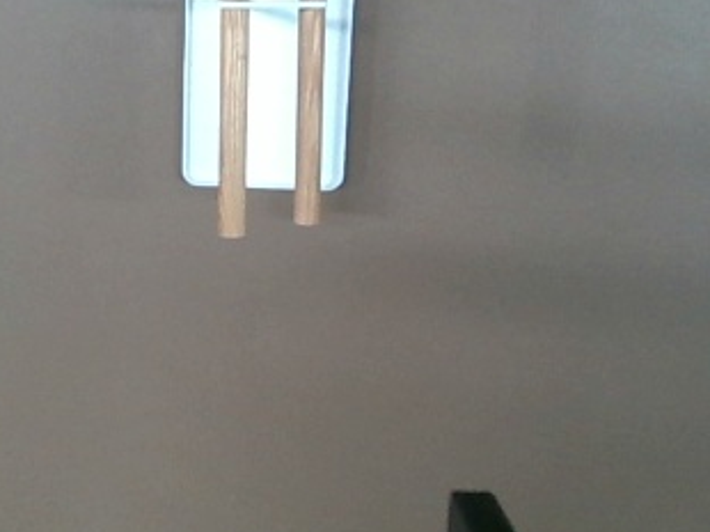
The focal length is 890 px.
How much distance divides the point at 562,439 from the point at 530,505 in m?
0.056

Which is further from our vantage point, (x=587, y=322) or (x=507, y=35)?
(x=587, y=322)

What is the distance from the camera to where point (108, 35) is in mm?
553

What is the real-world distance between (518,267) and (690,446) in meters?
0.185

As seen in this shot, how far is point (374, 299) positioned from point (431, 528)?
183 mm

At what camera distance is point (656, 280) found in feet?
2.074

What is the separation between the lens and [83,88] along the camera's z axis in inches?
22.10

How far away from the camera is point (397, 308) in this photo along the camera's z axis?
62.4 cm

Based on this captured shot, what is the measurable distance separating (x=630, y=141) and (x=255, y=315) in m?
0.275

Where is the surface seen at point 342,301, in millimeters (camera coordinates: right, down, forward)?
(-10, 24, 619)

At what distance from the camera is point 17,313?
1.978ft

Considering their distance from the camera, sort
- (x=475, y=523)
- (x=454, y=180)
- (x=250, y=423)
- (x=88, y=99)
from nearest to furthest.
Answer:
(x=475, y=523) < (x=88, y=99) < (x=454, y=180) < (x=250, y=423)

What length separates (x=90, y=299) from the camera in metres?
0.604

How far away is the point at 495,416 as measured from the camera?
25.71 inches

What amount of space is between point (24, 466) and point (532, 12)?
475mm

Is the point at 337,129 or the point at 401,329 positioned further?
the point at 401,329

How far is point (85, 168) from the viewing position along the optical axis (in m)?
0.577

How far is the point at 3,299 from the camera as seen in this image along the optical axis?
599mm

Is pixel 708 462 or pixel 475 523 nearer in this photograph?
pixel 475 523

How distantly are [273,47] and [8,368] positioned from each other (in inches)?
11.88

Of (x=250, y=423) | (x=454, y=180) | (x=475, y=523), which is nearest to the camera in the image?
(x=475, y=523)

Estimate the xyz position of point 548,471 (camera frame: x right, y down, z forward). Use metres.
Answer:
(0.136, 0.146, 0.669)

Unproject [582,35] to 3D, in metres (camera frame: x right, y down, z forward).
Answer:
(0.144, -0.148, 0.579)
